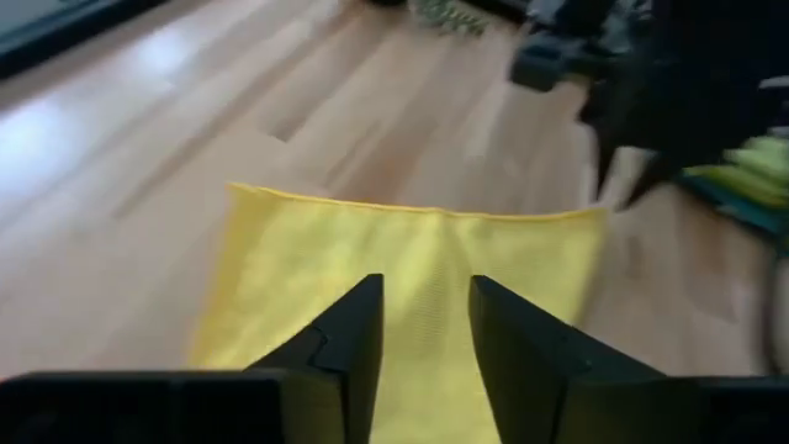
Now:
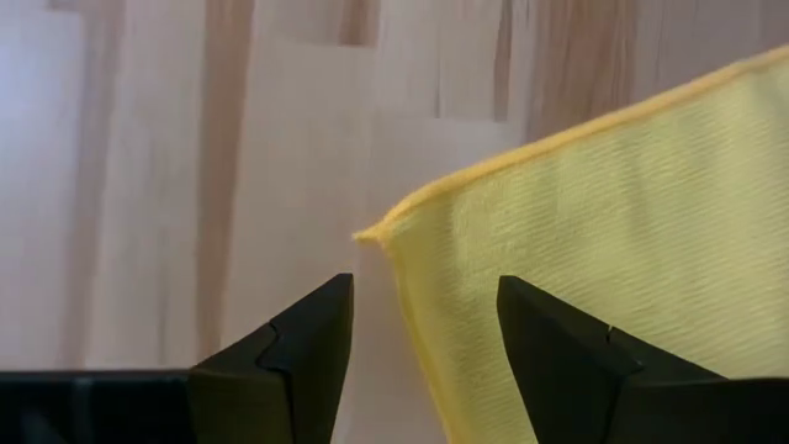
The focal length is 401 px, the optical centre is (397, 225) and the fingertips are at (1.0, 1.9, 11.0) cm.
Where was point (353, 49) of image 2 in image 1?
[277, 138]
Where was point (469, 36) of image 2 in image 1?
[329, 155]
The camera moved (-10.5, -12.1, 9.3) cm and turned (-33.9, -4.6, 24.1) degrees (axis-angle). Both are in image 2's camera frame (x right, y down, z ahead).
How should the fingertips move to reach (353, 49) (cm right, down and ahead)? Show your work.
Same point in image 1: (277, 138)
Lens distortion: small
Corrected for the turn = (277, 138) rotated by (33.9, 4.6, -24.1) degrees = (186, -92)
Parallax in x = 186 - 353 = -167 px
Pixels from centre = 186 - 397 = -211 px
Depth = (focal length * move right - pixels from centre * move ahead) / parallax = (401 * (-10.5) - (-211) * 9.3) / (-167) = (-4210.5 - (-1962.3)) / (-167) = -2248.2 / (-167) = 13.5 cm
Right of the camera = (x - centre x) * depth / focal length = (353 - 397) * 13.5 / 401 = -1.5 cm
Down from the camera = (y - centre y) * depth / focal length = (49 - 225) * 13.5 / 401 = -5.9 cm
From the fingertips = (right, down, depth) - fingertips = (-1.5, -5.9, 13.5) - (1.0, 1.9, 11.0) = (-2.5, -7.8, 2.5) cm
Between the fingers? no
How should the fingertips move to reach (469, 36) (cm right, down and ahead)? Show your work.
Same point in image 1: (329, 155)
Lens distortion: small
Corrected for the turn = (329, 155) rotated by (33.9, 4.6, -24.1) degrees = (256, -101)
Parallax in x = 256 - 469 = -213 px
Pixels from centre = 256 - 397 = -141 px
Depth = (focal length * move right - pixels from centre * move ahead) / parallax = (401 * (-10.5) - (-141) * 9.3) / (-213) = (-4210.5 - (-1311.3)) / (-213) = -2899.2 / (-213) = 13.6 cm
Right of the camera = (x - centre x) * depth / focal length = (469 - 397) * 13.6 / 401 = 2.4 cm
Down from the camera = (y - centre y) * depth / focal length = (36 - 225) * 13.6 / 401 = -6.4 cm
From the fingertips = (right, down, depth) - fingertips = (2.4, -6.4, 13.6) - (1.0, 1.9, 11.0) = (1.4, -8.3, 2.6) cm
Between the fingers? no
